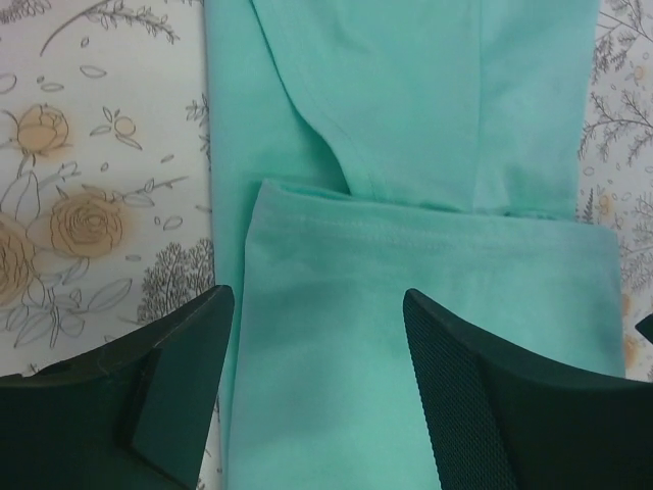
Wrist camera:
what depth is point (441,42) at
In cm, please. Its depth is about 20.9 cm.
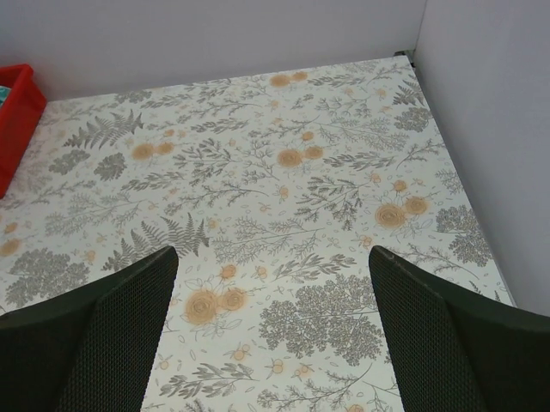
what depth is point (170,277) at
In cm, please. Its depth is about 13.9 cm.
